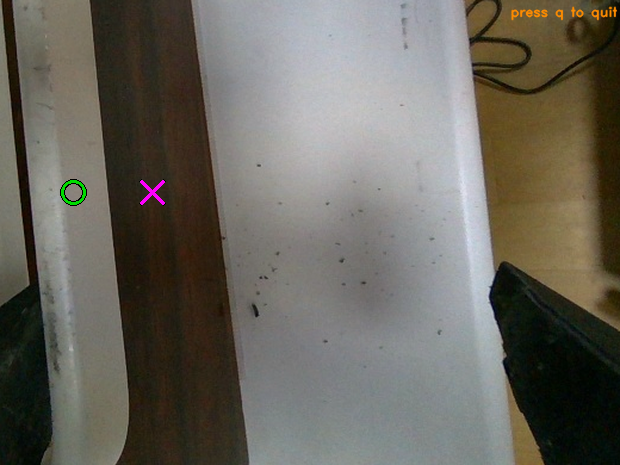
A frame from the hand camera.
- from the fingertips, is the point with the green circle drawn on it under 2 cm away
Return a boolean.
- false
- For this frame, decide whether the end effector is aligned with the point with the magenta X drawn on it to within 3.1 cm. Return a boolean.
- false
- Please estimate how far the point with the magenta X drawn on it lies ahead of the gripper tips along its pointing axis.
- 8.5 cm
